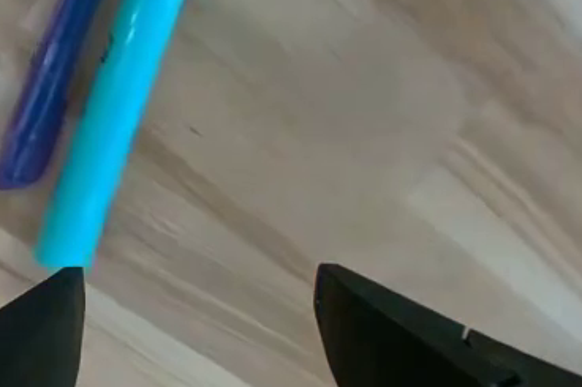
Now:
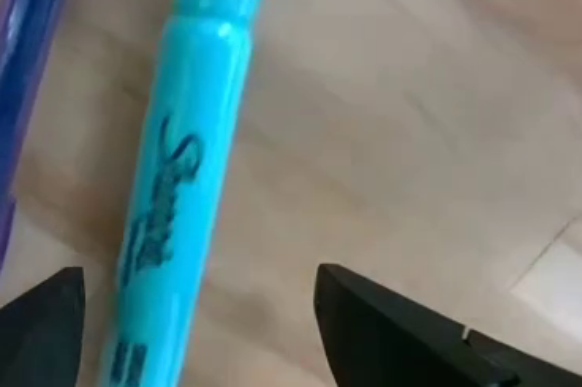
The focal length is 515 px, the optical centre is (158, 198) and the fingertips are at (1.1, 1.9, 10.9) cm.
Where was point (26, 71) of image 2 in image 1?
[83, 11]
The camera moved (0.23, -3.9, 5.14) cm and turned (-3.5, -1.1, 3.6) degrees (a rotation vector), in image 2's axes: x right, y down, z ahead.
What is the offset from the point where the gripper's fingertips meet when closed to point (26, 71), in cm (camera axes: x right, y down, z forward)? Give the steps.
In image 1: (83, 11)
Lens distortion: small
Corrected for the turn = (83, 11) rotated by (3.5, 1.1, -3.6) degrees = (79, -20)
Disparity in y = -20 − 71 = -91 px
Pixels from centre = -20 − 198 = -218 px
Depth = (focal length × move down − pixels from centre × move ahead) / disparity = (515 × (-3.9) − (-218) × 5.14) / (-91) = (-2008.5 − (-1120.52)) / (-91) = -887.98 / (-91) = 9.8 cm
Right of the camera = (x − centre x) × depth / focal length = (26 − 158) × 9.8 / 515 = -2.5 cm
Down from the camera = (y − centre y) × depth / focal length = (71 − 198) × 9.8 / 515 = -2.4 cm
From the fingertips = (right, down, depth) − fingertips = (-2.5, -2.4, 9.8) − (1.1, 1.9, 10.9) = (-3.6, -4.3, -1.1) cm
Between the fingers? no
